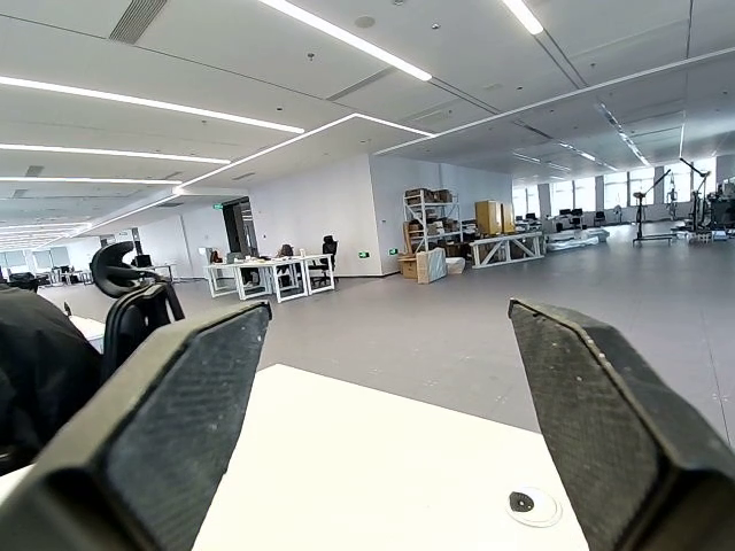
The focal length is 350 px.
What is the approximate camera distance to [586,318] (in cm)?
7.3

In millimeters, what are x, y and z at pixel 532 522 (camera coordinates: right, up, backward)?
(150, -234, -352)

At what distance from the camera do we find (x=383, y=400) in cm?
63.6

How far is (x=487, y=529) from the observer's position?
351mm

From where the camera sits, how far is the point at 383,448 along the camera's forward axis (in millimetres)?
500

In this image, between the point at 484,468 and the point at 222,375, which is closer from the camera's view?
the point at 222,375

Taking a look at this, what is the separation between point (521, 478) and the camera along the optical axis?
414mm

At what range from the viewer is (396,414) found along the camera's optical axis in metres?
0.582

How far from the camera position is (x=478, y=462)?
17.69 inches

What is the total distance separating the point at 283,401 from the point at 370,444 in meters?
0.245

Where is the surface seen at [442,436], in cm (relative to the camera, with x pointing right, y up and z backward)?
(8.7, -21.2, -50.8)

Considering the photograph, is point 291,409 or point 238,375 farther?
point 291,409

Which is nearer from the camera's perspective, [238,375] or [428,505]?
[238,375]

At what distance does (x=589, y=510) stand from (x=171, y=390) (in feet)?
0.261

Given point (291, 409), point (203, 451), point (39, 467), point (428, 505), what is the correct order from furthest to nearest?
point (291, 409) > point (428, 505) > point (203, 451) > point (39, 467)

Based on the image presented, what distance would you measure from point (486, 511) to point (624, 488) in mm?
383

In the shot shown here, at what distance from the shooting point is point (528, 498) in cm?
38.2

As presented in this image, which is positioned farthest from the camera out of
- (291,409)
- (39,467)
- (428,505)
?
(291,409)

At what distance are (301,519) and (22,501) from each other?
1.383 ft

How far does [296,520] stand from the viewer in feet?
1.285

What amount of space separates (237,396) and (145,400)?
1.05 inches

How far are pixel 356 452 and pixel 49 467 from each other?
49.6 centimetres

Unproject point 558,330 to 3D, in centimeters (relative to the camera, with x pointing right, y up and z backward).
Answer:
(3.7, -0.8, -7.4)
